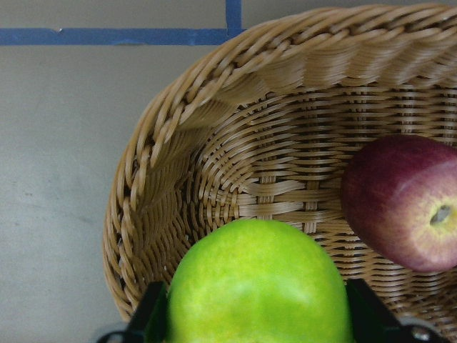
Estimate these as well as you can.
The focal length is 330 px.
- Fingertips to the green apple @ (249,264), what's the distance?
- 3.8 cm
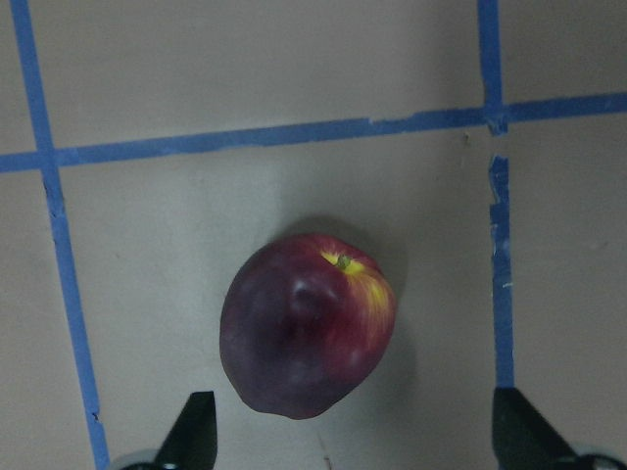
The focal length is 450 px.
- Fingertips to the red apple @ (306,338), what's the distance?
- 3.7 cm
